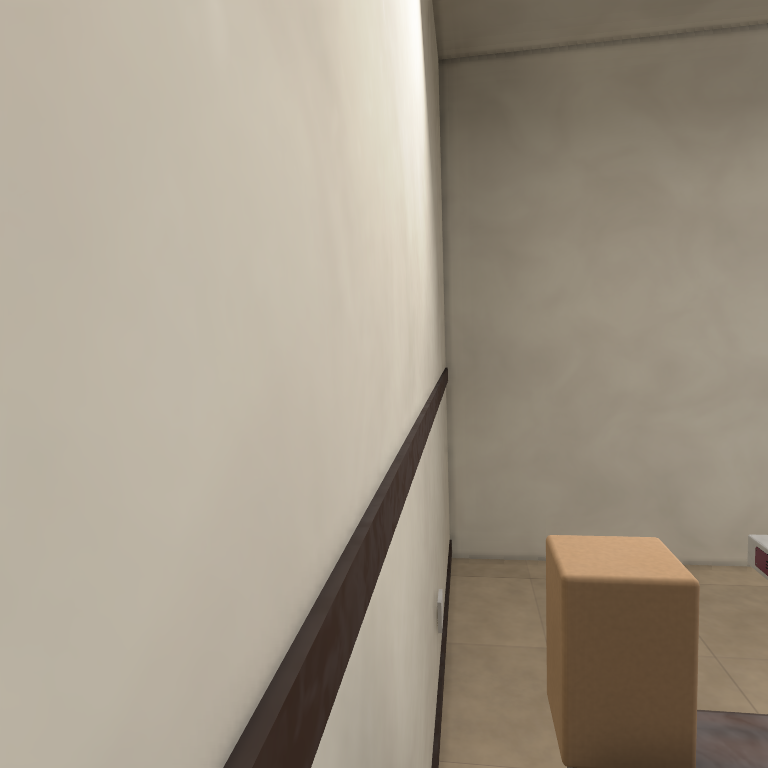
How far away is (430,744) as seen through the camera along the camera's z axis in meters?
1.383

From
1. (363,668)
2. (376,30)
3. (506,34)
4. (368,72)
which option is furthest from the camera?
(506,34)

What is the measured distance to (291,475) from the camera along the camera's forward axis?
34.2cm

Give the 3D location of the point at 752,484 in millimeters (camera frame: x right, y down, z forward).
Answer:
(1839, 501, 2697)

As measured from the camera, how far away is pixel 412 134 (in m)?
1.225

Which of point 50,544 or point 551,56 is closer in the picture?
point 50,544

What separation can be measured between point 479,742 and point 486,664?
0.392 m

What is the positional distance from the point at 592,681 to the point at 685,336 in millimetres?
2661

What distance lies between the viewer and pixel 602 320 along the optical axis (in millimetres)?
2727

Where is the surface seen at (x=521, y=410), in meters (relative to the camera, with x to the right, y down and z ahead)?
(0.720, 0.139, 2.831)

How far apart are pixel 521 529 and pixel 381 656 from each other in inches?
93.94

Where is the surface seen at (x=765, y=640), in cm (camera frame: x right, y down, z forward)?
(148.3, 99.7, 210.2)

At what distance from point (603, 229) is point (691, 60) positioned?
0.853 m

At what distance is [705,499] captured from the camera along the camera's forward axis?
2737 millimetres

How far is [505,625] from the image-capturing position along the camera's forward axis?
227.2 centimetres

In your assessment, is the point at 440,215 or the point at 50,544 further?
the point at 440,215

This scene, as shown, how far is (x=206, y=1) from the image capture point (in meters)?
0.240

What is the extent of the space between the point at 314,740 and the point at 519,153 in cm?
283.6

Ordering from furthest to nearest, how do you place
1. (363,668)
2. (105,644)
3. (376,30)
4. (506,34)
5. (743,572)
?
1. (743,572)
2. (506,34)
3. (376,30)
4. (363,668)
5. (105,644)

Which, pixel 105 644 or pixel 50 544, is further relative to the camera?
pixel 105 644

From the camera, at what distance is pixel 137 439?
0.603 feet

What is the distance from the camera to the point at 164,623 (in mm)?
198

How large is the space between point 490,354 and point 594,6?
1587 mm
